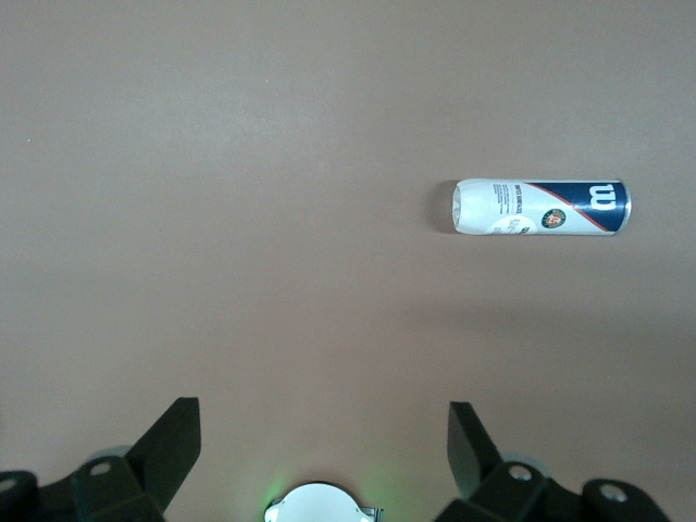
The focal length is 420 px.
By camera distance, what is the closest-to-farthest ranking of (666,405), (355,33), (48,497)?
(48,497) < (355,33) < (666,405)

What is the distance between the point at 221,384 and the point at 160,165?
0.355m

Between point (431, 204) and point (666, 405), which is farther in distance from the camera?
point (666, 405)

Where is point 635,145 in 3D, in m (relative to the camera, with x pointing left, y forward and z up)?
(-0.396, 0.582, 0.168)

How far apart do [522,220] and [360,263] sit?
234 mm

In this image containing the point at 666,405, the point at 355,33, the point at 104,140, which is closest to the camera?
the point at 355,33

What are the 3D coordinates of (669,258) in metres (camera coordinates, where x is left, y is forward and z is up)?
(-0.465, 0.611, 0.011)

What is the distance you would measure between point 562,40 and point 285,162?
412 mm

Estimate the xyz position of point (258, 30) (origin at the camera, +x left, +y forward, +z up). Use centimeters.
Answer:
(12.8, 57.6, 32.3)

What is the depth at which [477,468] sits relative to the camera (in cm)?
11.5

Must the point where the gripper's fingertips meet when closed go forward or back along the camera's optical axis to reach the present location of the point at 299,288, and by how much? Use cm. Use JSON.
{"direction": "forward", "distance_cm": 48.2}

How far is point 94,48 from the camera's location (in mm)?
591

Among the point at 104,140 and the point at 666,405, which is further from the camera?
the point at 666,405

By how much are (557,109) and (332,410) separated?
562 mm

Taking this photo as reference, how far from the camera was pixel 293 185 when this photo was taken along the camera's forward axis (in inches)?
24.25

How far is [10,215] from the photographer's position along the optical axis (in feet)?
2.118

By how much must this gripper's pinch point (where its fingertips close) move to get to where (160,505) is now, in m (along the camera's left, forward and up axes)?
(0.045, -0.043, -0.007)

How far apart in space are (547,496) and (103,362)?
2.466ft

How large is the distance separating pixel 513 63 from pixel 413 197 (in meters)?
0.223

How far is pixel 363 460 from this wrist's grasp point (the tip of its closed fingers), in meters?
0.599

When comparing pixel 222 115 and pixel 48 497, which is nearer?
pixel 48 497

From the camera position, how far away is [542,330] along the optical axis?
642 millimetres

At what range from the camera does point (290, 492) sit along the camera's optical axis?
2.340 ft

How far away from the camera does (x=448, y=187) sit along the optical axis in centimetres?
60.6

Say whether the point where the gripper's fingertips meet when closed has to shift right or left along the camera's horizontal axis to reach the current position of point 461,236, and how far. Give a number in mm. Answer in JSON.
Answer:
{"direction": "right", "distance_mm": 172}

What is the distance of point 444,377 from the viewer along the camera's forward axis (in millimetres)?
664

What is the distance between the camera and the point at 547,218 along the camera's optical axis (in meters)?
0.537
